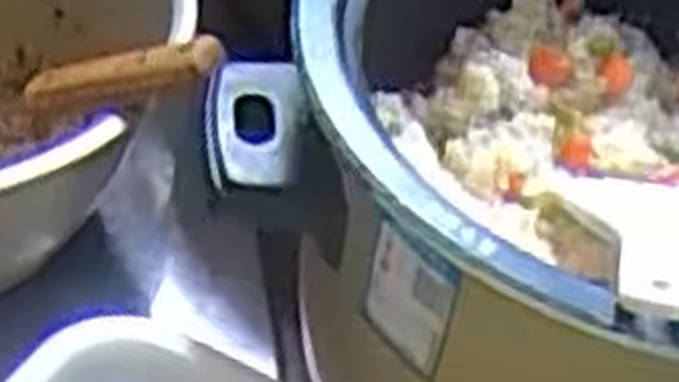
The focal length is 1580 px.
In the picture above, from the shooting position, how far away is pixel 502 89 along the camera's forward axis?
770mm

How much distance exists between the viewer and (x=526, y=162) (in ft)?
2.42

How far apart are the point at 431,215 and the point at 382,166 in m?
0.03

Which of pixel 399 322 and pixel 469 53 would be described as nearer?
pixel 399 322

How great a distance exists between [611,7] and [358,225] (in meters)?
0.26

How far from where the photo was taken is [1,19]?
0.95 m

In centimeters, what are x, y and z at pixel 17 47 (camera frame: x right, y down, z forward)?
(-19.6, -8.7, 95.4)

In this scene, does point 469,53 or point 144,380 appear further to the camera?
point 469,53

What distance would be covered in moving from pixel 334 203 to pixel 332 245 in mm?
29

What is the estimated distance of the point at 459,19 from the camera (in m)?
0.79

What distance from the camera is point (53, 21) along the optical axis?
3.075 ft

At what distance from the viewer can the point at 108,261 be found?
93.1cm

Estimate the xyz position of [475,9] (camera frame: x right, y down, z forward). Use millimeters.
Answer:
(68, -91, 793)

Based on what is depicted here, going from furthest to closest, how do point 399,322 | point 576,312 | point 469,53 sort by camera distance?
1. point 469,53
2. point 399,322
3. point 576,312

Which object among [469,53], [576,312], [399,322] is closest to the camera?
[576,312]

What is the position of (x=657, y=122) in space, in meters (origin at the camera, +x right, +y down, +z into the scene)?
(0.154, -0.034, 0.780)

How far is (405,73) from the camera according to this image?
78.5 cm

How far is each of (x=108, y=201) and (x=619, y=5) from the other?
31.9cm

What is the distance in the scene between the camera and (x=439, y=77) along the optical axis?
776 millimetres

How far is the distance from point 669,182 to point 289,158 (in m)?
0.20

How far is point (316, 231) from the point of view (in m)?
0.65

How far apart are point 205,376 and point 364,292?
0.08m
